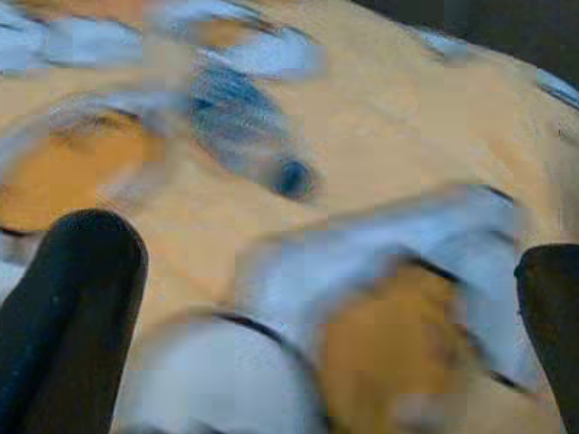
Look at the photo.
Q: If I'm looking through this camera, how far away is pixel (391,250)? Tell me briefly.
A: Along the camera's viewing axis, pixel (391,250) is 15.1 in out.
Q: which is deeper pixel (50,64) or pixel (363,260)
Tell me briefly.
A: As for pixel (50,64) and pixel (363,260), the farther away is pixel (50,64).
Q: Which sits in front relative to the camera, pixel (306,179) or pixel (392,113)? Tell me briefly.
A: Of pixel (306,179) and pixel (392,113), the shallower in depth is pixel (306,179).
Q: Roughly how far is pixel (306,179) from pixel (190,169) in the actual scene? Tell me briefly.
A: The real-world distance between pixel (306,179) and pixel (190,169) is approximately 3.2 in.
